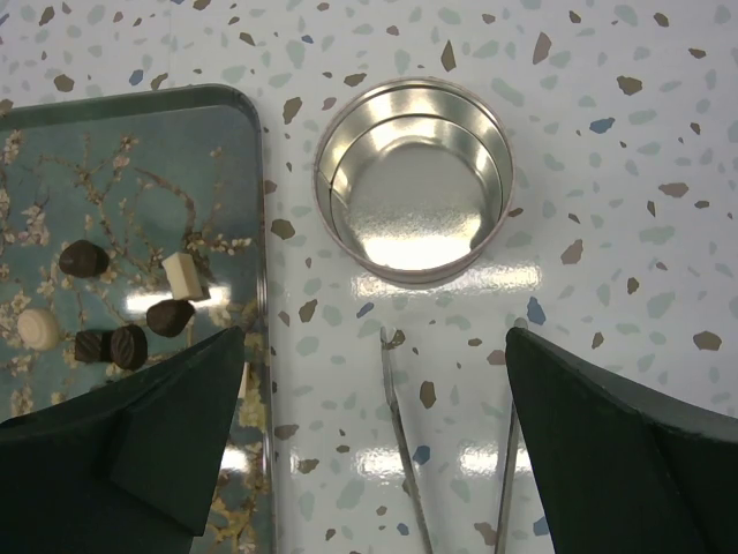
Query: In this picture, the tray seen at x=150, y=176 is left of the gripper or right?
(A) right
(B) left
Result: B
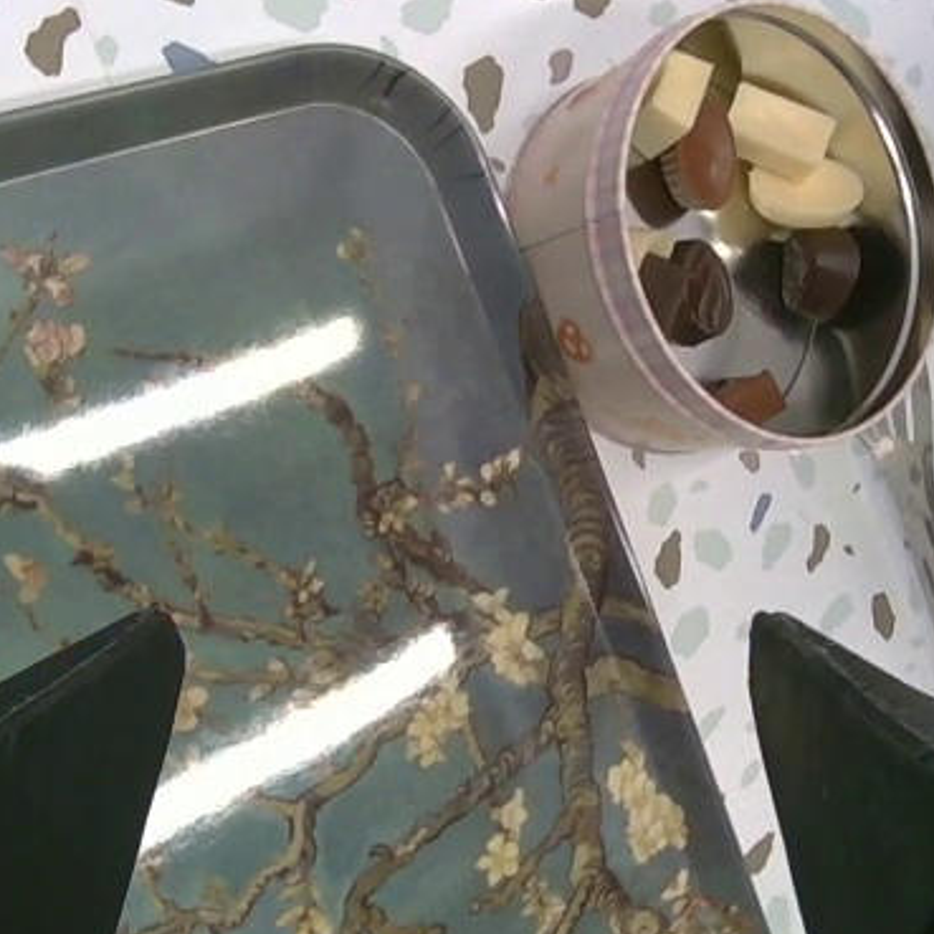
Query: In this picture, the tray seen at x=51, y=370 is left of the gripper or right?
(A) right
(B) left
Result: B
